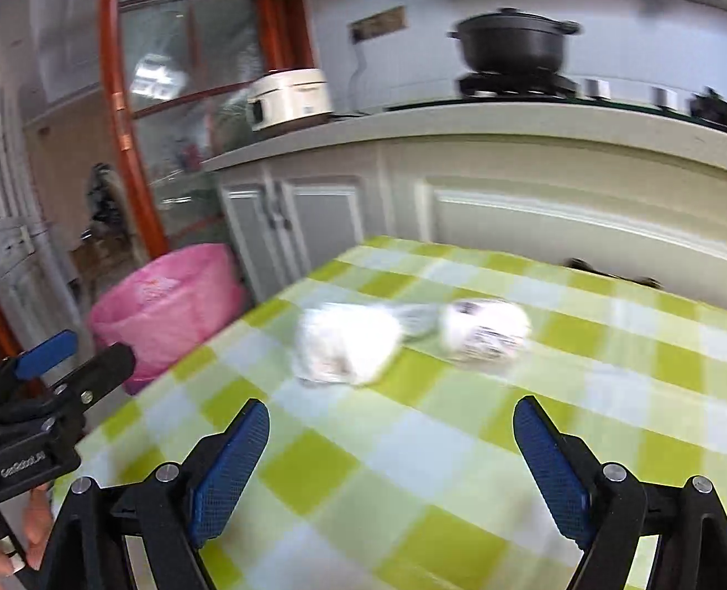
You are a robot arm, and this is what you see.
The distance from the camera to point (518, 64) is 46.5 cm.
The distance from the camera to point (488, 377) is 25.2 cm.
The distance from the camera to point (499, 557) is 13.1 cm.
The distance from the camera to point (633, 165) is 26.9 cm.
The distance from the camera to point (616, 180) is 29.4 cm.
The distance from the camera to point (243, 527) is 17.7 cm.
